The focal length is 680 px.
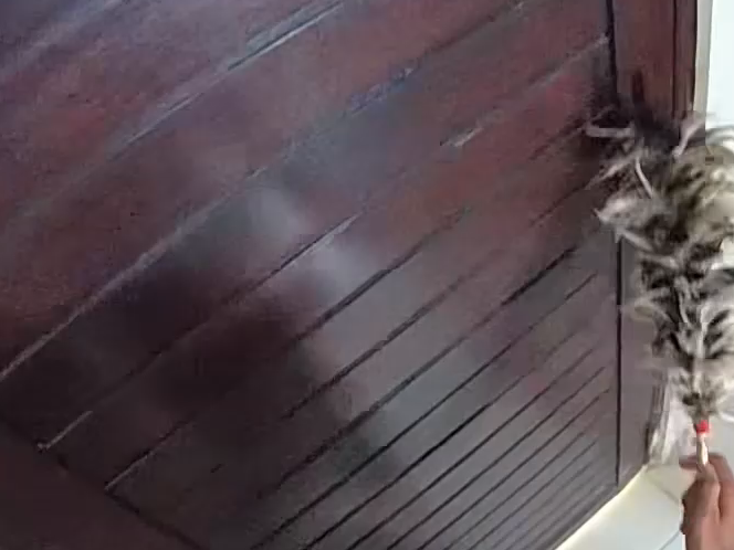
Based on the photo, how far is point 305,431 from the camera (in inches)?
27.07

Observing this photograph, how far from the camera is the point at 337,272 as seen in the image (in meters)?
0.580

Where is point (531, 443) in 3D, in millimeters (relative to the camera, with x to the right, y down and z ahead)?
(253, 270, 1030)

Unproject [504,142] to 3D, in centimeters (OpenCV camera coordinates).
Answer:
(12.4, -12.0, 60.1)

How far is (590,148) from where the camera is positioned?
2.177 feet

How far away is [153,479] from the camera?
0.607m

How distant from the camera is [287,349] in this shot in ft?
1.984

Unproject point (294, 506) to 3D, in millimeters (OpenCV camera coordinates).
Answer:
(-90, 269, 760)

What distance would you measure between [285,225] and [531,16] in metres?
0.268

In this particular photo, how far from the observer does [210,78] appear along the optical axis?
40.9 centimetres

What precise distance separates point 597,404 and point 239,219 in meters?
0.802

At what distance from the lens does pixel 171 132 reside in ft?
1.369

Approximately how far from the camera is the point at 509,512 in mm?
1159

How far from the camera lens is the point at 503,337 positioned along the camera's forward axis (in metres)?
0.792
